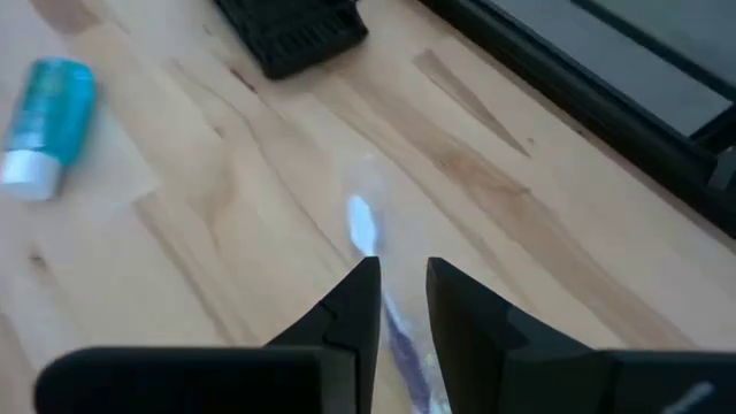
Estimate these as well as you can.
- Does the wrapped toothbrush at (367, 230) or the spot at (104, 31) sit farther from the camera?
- the spot at (104, 31)
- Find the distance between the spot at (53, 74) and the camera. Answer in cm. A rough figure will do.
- 23 centimeters
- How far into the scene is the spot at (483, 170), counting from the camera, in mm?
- 225 millimeters
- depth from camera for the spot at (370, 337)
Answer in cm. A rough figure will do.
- 7 centimeters
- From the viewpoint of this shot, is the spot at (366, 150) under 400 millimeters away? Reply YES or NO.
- YES
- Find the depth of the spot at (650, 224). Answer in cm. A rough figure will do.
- 21 centimeters
